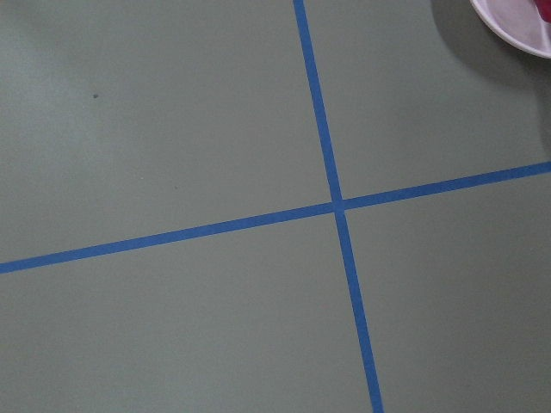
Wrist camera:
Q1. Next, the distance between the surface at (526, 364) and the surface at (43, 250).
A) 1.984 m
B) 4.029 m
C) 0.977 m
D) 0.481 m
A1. D)

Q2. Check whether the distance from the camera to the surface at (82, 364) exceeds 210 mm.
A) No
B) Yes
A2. B)

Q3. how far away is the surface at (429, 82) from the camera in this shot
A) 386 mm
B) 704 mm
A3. A)

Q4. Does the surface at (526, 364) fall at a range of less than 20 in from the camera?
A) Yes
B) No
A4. A)

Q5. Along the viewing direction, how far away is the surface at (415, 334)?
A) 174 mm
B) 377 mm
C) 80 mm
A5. B)

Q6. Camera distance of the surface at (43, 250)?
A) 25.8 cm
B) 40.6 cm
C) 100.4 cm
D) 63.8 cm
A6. B)

